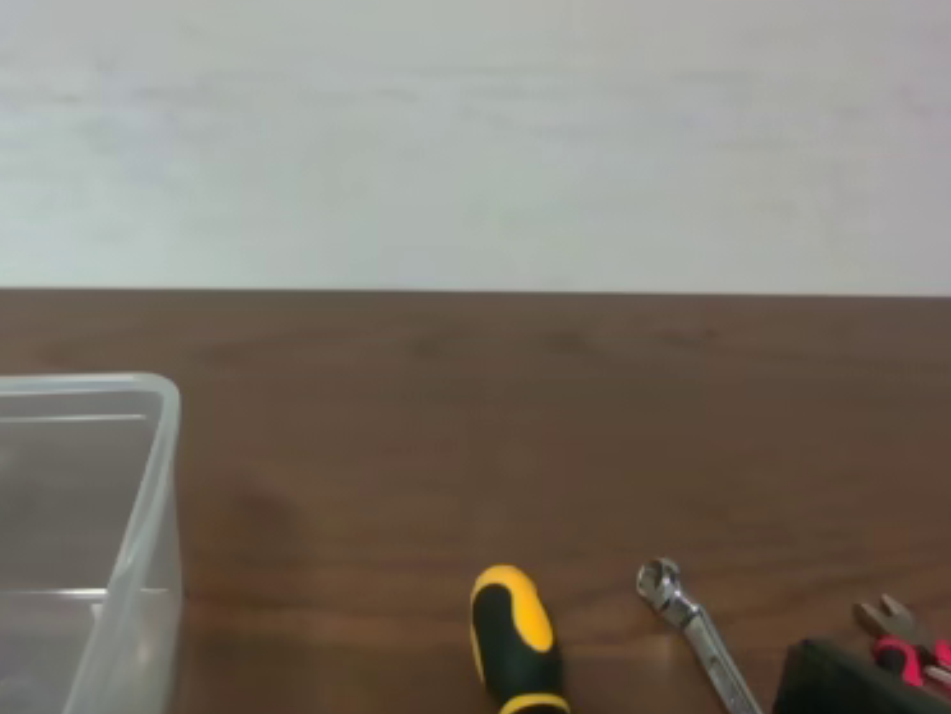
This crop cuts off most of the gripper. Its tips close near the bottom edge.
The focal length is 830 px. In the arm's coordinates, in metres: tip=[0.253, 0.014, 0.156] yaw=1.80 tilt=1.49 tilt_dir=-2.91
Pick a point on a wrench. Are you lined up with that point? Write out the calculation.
Wrench: pixel (714, 671)
Spot straight below the gripper: below the image
Error right in the image ~ 0.119 m
Error up in the image ~ 0.154 m
Image right, in the arm's axes = (cos(yaw), sin(yaw)) = (cos(1.80), sin(1.80)) = (-0.227, 0.974)
Image up, in the arm's axes = (-sin(yaw), cos(yaw)) = (-0.974, -0.227)
Move = error right * image right + error up * image up = 0.119 * (-0.227, 0.974) + 0.154 * (-0.974, -0.227) = (-0.177, 0.081) m
Goal = tip + move = (0.253, 0.014) + (-0.177, 0.081) = (0.076, 0.095) m
Distance to move = sqrt((-0.177)**2 + 0.081**2) = 0.195 m
Lined up (within 0.02 m)? 0.195 >= 0.02, so no
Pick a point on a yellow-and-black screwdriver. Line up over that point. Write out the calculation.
Yellow-and-black screwdriver: pixel (525, 692)
Spot straight below the gripper: below the image
Error right in the image ~ 0.044 m
Error up in the image ~ 0.127 m
Image right, in the arm's axes = (cos(yaw), sin(yaw)) = (cos(1.80), sin(1.80)) = (-0.227, 0.974)
Image up, in the arm's axes = (-sin(yaw), cos(yaw)) = (-0.974, -0.227)
Move = error right * image right + error up * image up = 0.044 * (-0.227, 0.974) + 0.127 * (-0.974, -0.227) = (-0.134, 0.014) m
Goal = tip + move = (0.253, 0.014) + (-0.134, 0.014) = (0.119, 0.028) m
Distance to move = sqrt((-0.134)**2 + 0.014**2) = 0.135 m
Lined up before the move (within 0.02 m)? 0.135 >= 0.02, so no
